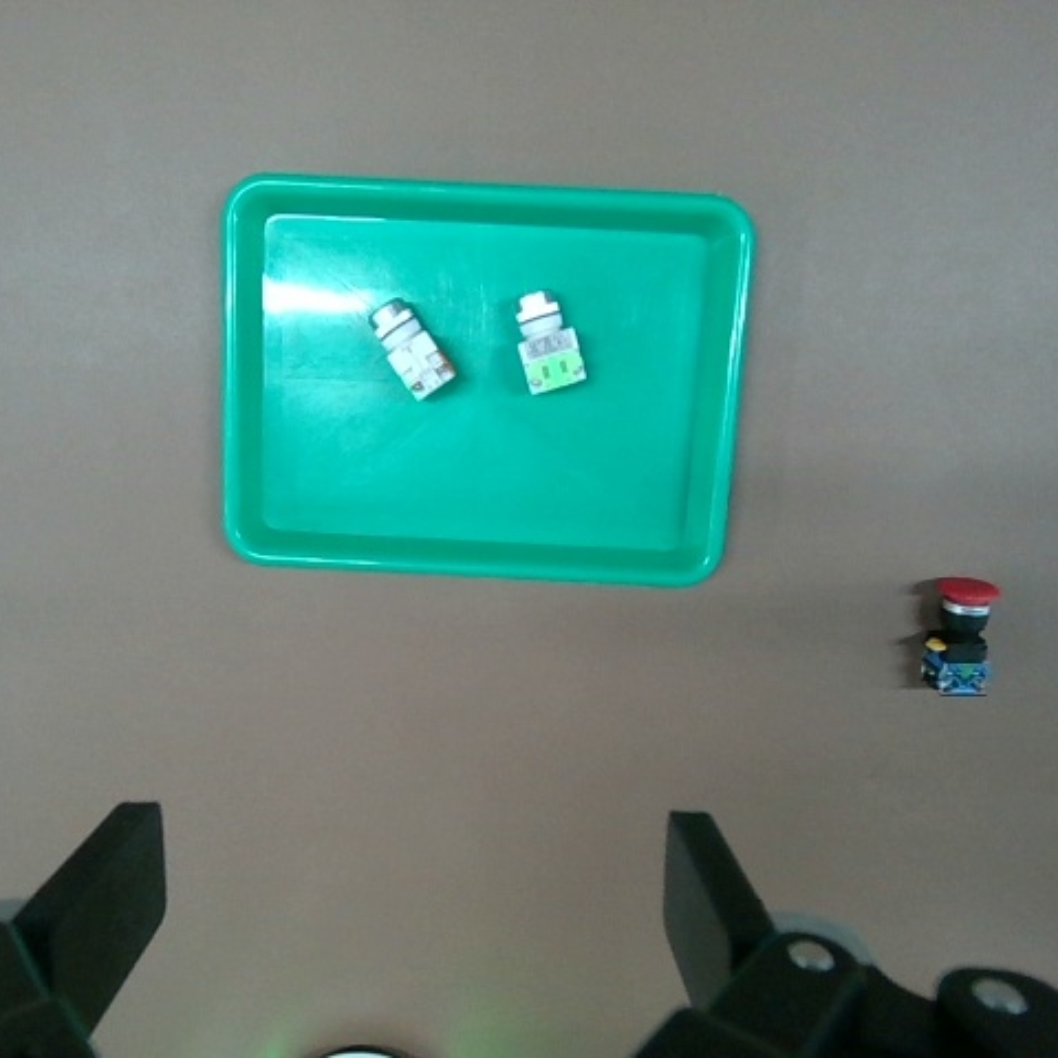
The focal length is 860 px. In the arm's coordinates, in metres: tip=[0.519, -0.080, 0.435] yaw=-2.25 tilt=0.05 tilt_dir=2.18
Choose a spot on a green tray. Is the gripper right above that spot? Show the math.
Green tray: at (486, 541)
Going straight down, the gripper lands at: (464, 539)
Gap right in the image: about 0.015 m
Gap up in the image: about -0.002 m
Image right, in the arm's axes = (cos(yaw), sin(yaw)) = (cos(-2.25), sin(-2.25)) = (-0.628, -0.778)
Image up, in the arm's axes = (-sin(yaw), cos(yaw)) = (0.778, -0.628)
Move = gap right * image right + gap up * image up = 0.015 * (-0.628, -0.778) + (-0.002) * (0.778, -0.628) = (-0.011, -0.010) m
Target = tip + move = (0.519, -0.080) + (-0.011, -0.010) = (0.508, -0.090) m
Distance to move = sqrt((-0.011)^2 + (-0.010)^2) = 0.015 m
Lined up (within 0.02 m)? 0.015 < 0.02, so yes
